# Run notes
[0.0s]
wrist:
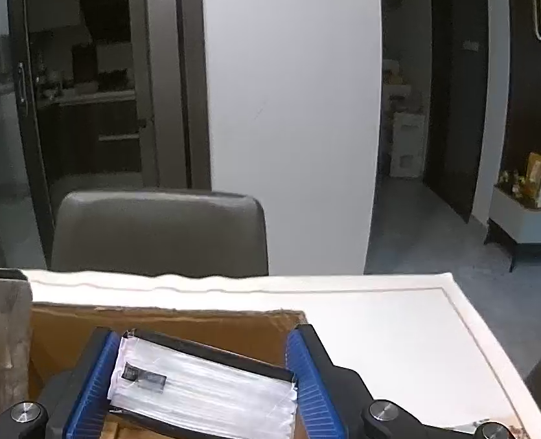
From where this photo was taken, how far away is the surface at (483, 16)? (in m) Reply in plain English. The surface at (483, 16) lies at roughly 2.1 m from the camera.
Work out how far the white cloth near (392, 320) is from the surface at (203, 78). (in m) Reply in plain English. The vector from the white cloth near (392, 320) to the surface at (203, 78) has a length of 1.0 m.
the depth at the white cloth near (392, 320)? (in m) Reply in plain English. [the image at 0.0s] The distance from the camera to the white cloth near (392, 320) is 0.5 m.
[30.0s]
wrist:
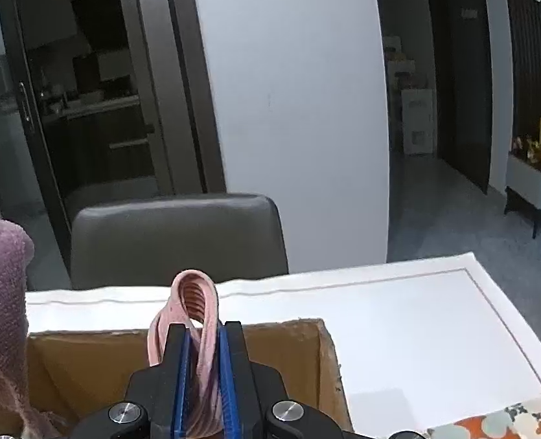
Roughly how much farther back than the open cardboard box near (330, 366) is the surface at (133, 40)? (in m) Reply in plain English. In this image, the surface at (133, 40) is behind the open cardboard box near (330, 366) by roughly 1.2 m.
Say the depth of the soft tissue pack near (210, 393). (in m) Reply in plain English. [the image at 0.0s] The estimated depth of the soft tissue pack near (210, 393) from the camera is 0.1 m.
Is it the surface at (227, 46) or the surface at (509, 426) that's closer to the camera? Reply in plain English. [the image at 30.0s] From the camera's viewpoint, the closer of the surface at (227, 46) and the surface at (509, 426) is the surface at (509, 426).
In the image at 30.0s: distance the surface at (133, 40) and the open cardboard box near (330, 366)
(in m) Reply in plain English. The surface at (133, 40) and the open cardboard box near (330, 366) sit about 1.5 m from each other.
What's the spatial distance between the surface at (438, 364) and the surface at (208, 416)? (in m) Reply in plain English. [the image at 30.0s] distance from the surface at (438, 364) to the surface at (208, 416) is roughly 0.4 m
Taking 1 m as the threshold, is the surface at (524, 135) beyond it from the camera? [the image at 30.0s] yes
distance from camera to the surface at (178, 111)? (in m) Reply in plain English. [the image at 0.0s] Looking through the camera, the surface at (178, 111) is about 1.4 m away.
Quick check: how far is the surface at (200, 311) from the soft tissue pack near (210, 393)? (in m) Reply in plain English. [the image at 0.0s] The Euclidean distance from the surface at (200, 311) to the soft tissue pack near (210, 393) measures 0.2 m.
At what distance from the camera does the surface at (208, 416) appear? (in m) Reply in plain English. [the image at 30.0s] The estimated depth of the surface at (208, 416) from the camera is 0.1 m.
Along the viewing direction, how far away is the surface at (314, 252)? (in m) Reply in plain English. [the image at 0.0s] The distance between the lens and the surface at (314, 252) is 1.5 m.
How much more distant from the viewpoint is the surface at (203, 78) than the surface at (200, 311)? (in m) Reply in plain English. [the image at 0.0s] The distance from the camera to the surface at (203, 78) minus the distance to the surface at (200, 311) comes out to 1.0 m.
